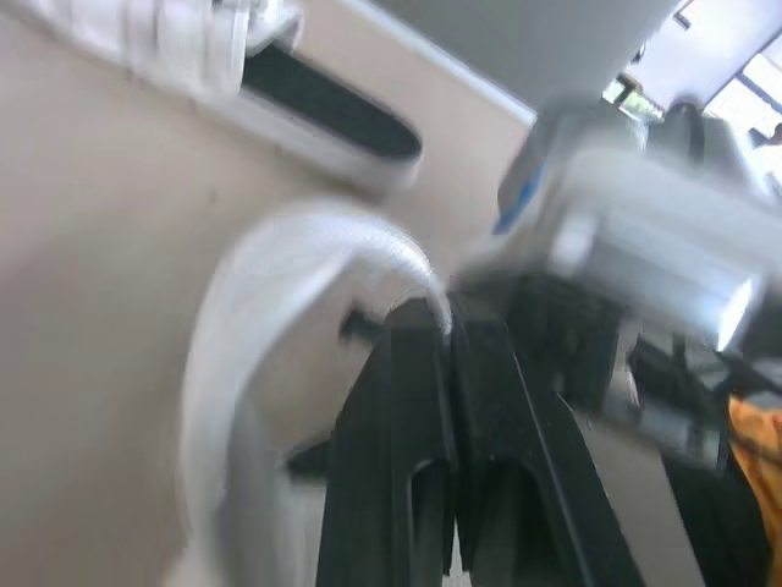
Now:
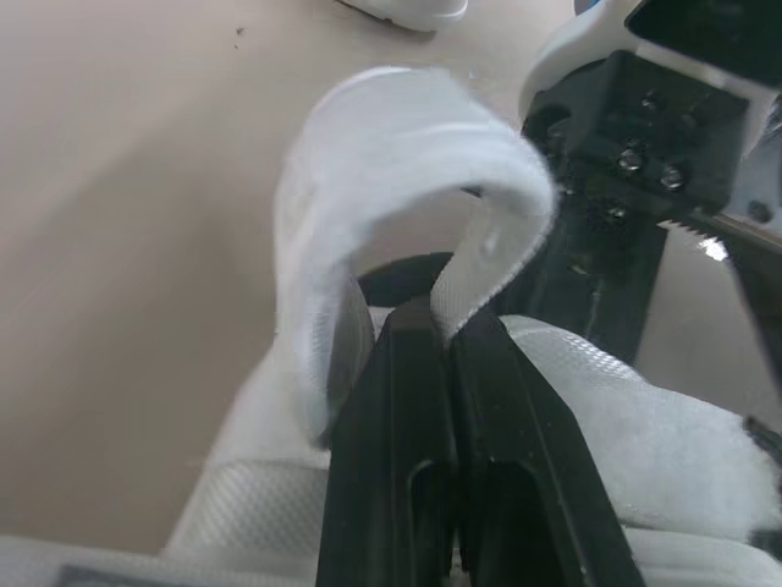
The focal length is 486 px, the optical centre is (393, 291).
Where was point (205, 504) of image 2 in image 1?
out of view
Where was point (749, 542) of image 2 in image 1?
out of view
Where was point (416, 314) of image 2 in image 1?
on the gripper
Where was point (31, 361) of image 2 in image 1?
out of view
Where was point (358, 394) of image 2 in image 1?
on the gripper
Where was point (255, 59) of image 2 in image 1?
[226, 222]
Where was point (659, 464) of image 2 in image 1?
out of view
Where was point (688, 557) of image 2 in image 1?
out of view
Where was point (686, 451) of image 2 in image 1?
out of view
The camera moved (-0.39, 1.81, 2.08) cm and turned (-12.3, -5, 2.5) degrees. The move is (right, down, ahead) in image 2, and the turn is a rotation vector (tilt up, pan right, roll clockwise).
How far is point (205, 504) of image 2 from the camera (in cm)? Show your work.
Match in image 1: out of view, so can't triangulate
Depth ≈ 7.4 cm
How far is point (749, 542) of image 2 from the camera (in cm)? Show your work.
Match in image 1: out of view, so can't triangulate
Depth ≈ 7.3 cm
